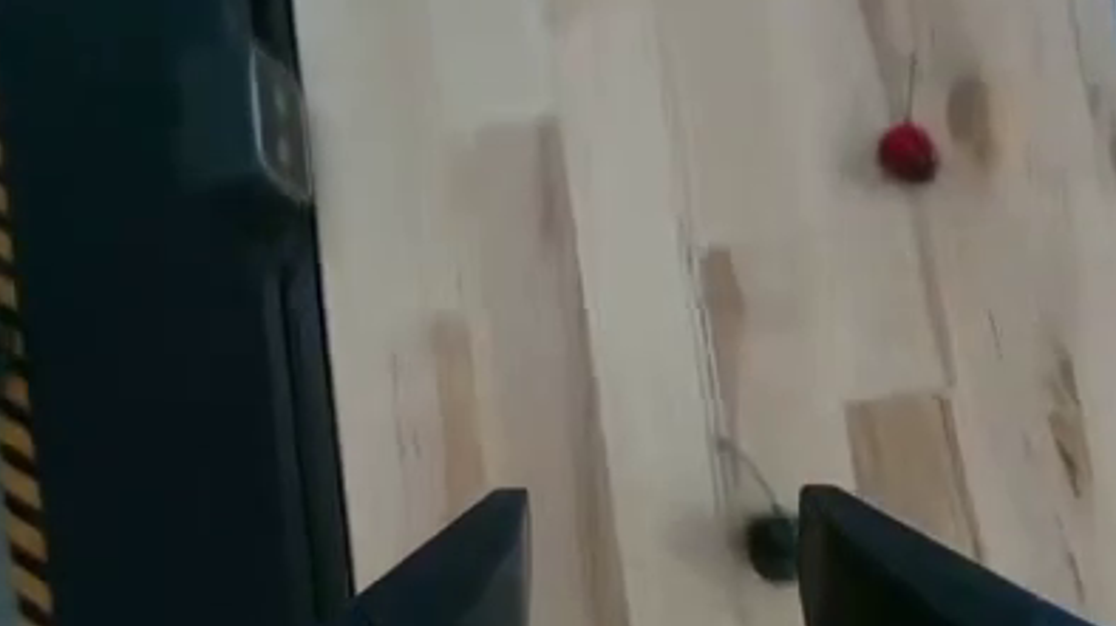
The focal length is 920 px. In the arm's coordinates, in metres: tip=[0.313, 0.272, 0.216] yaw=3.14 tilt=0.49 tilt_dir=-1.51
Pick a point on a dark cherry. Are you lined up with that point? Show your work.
Dark cherry: at (769, 545)
Spot straight below the gripper: (638, 502)
Error right in the picture ≈ 0.046 m
Error up in the picture ≈ -0.015 m
Picture right, in the arm's axes = (cos(yaw), sin(yaw)) = (cos(3.14), sin(3.14)) = (-1.000, 0.002)
Picture up, in the arm's axes = (-sin(yaw), cos(yaw)) = (-0.002, -1.000)
Move = error right × picture right + error up × picture up = 0.046 × (-1.000, 0.002) + (-0.015) × (-0.002, -1.000) = (-0.046, 0.015) m
Goal = tip + move = (0.313, 0.272) + (-0.046, 0.015) = (0.267, 0.287) m
Distance to move = √((-0.046)² + 0.015²) = 0.048 m
Lined up (within 0.02 m)? 0.048 ≥ 0.02, so no
